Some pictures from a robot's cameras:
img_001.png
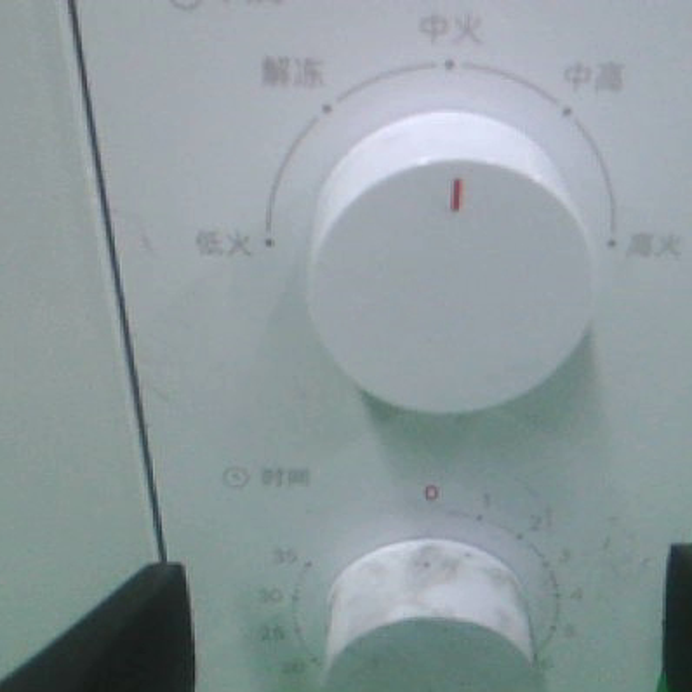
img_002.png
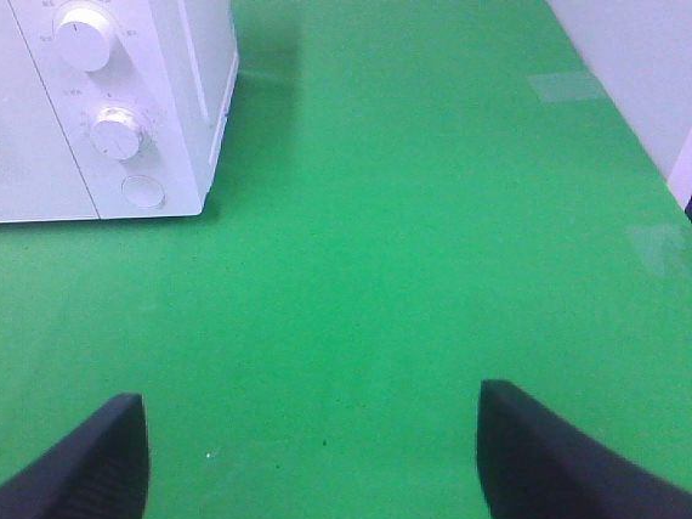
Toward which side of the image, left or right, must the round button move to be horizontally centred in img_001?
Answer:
Left.
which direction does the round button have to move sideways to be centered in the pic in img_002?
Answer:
Right.
